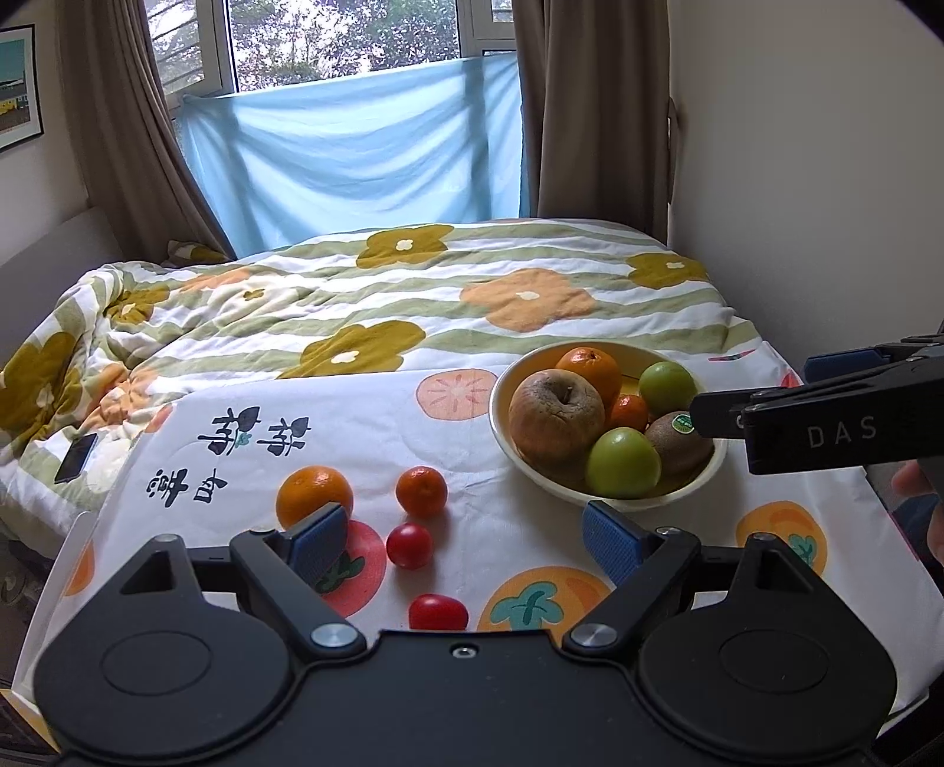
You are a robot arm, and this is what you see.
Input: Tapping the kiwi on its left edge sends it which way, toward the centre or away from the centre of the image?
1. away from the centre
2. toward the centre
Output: 1
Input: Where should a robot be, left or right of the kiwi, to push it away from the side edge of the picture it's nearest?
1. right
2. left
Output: 1
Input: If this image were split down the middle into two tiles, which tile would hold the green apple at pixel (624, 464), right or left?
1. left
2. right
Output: 2
